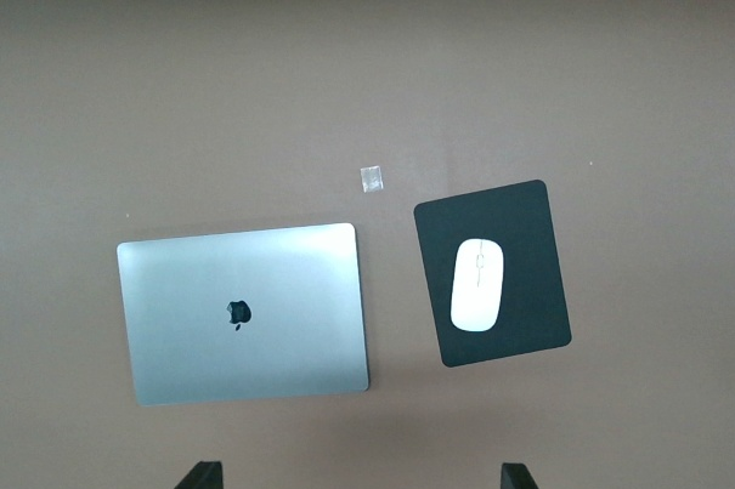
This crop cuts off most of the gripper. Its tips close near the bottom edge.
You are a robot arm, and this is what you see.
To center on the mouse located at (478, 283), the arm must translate right.
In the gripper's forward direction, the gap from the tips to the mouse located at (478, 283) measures 42 centimeters.
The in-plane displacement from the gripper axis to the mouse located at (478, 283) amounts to 11 centimeters right and 4 centimeters up.
